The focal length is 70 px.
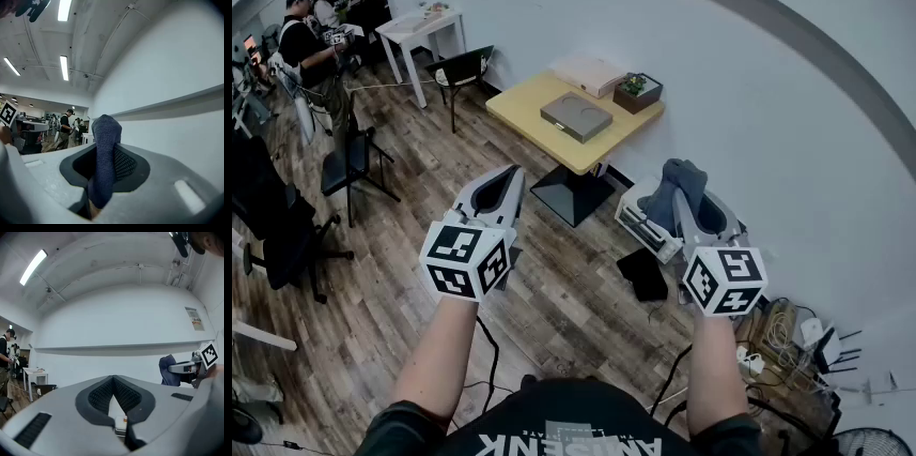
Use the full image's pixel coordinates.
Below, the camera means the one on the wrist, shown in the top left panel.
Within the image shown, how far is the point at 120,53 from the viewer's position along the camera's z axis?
1.444 meters

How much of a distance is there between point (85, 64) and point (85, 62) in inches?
3.68

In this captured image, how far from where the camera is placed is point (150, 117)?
2.743 feet

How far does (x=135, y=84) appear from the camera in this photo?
93.5cm

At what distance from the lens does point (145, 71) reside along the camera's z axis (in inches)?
30.21

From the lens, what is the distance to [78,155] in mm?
59

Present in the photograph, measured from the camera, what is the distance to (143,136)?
2.914ft

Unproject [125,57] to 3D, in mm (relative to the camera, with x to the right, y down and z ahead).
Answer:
(319, -1224, 1230)

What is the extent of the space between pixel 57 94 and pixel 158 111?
13.357 ft

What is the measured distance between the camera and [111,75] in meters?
1.766

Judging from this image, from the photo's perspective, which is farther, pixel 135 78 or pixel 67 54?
pixel 67 54

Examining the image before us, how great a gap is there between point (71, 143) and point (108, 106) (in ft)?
10.701

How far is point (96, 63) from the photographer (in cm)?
188.3

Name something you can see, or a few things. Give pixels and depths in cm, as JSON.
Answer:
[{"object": "cloth", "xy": [104, 131], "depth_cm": 9.6}]

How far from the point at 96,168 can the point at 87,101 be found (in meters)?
3.676

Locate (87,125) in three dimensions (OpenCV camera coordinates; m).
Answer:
(-1.567, 0.858, 3.988)

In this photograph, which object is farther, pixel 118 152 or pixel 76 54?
pixel 76 54

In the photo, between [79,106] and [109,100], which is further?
[79,106]
